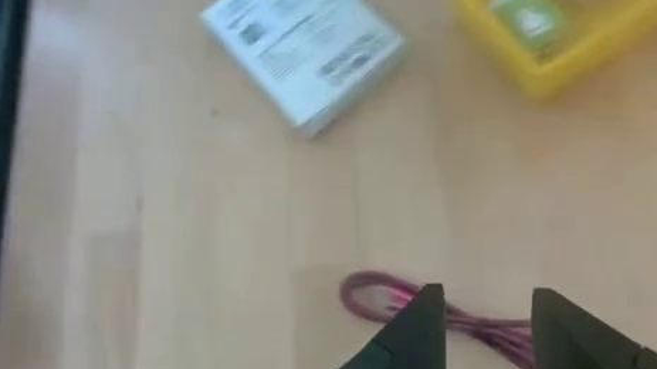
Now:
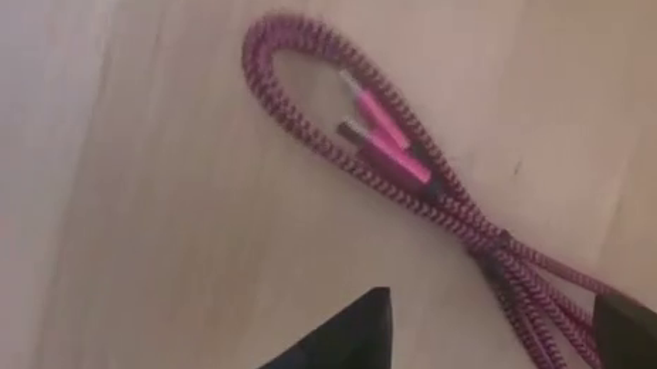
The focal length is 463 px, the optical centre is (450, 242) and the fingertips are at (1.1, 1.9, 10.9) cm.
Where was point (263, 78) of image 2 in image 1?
[350, 302]
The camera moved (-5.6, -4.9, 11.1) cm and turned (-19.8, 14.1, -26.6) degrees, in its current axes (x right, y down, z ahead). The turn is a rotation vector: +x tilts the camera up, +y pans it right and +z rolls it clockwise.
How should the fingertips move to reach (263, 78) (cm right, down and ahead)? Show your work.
In image 1: (350, 302)
Lens distortion: small
With the camera's turn undone = (350, 302) rotated by (19.8, -14.1, 26.6) degrees = (239, 56)
Disparity in x = 239 - 263 = -24 px
Pixels from centre = 239 - 450 = -211 px
Depth = (focal length * move right - pixels from centre * move ahead) / disparity = (463 * (-5.6) - (-211) * 11.1) / (-24) = (-2592.8 - (-2342.1)) / (-24) = -250.7 / (-24) = 10.4 cm
Right of the camera = (x - centre x) * depth / focal length = (263 - 450) * 10.4 / 463 = -4.2 cm
Down from the camera = (y - centre y) * depth / focal length = (78 - 242) * 10.4 / 463 = -3.7 cm
Offset = (right, down, depth) - fingertips = (-4.2, -3.7, 10.4) - (1.1, 1.9, 10.9) = (-5.3, -5.6, -0.5) cm
Between the fingers? no
